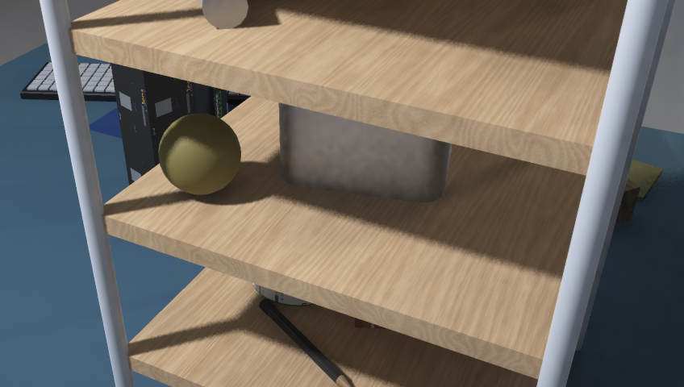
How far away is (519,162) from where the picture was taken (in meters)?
0.582

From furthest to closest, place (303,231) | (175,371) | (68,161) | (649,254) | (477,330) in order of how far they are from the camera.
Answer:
(68,161) → (649,254) → (175,371) → (303,231) → (477,330)

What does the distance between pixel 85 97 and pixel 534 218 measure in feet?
3.150

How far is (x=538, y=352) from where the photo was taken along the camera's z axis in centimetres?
40.9

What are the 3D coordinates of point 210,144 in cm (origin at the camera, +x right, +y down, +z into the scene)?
(-8.7, -3.2, 49.9)

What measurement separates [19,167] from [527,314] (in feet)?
2.881

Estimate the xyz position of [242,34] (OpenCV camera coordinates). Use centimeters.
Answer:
(-5.8, -9.3, 43.8)

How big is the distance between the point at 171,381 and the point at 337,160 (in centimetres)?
21.4

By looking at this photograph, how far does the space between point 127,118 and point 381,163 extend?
1.778 ft

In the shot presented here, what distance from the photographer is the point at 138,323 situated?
0.820 metres

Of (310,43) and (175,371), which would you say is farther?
(175,371)

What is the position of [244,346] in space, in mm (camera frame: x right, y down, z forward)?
(-77, 120, 591)

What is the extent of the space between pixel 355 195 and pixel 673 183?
73.5 cm

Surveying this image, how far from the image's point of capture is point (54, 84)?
1289 mm

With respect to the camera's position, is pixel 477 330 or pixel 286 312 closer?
pixel 477 330

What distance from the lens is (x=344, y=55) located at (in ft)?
1.361

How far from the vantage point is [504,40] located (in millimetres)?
439

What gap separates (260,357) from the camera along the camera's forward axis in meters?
0.581

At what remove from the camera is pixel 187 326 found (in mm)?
608

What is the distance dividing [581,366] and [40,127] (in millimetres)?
883

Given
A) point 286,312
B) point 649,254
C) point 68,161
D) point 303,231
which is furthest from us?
point 68,161

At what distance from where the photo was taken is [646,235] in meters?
0.984
